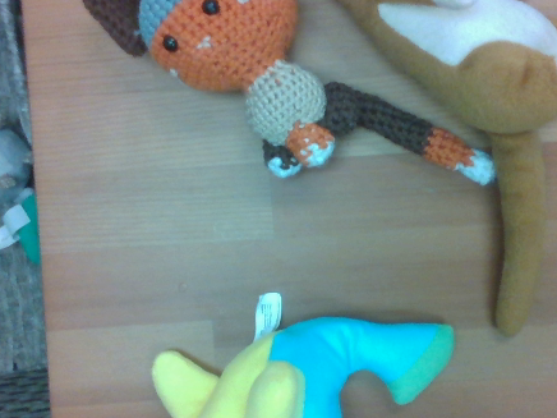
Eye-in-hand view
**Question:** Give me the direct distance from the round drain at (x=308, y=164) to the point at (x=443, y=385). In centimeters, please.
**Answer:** round drain not visible

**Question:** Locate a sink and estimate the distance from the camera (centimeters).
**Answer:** sink not visible

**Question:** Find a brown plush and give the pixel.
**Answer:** (x=472, y=46)

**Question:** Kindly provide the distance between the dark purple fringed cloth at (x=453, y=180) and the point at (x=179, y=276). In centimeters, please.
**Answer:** not in this picture

